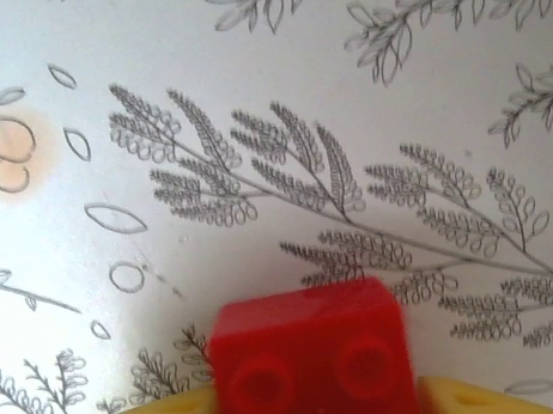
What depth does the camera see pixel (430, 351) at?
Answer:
Approx. 9 centimetres
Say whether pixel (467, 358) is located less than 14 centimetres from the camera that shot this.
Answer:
Yes
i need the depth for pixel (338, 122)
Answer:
Approx. 9 centimetres
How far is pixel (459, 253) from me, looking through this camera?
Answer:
Approx. 9 centimetres
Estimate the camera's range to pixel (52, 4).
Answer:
Approx. 9 centimetres
